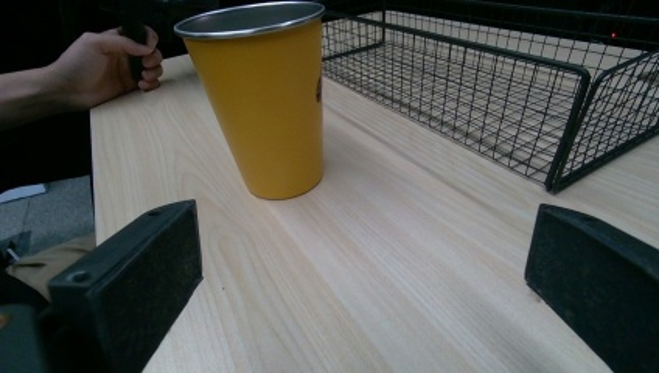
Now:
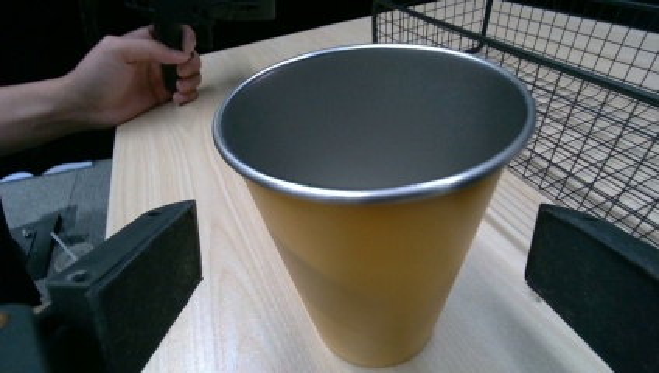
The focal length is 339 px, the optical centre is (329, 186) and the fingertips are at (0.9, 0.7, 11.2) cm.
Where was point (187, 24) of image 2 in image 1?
[150, 25]
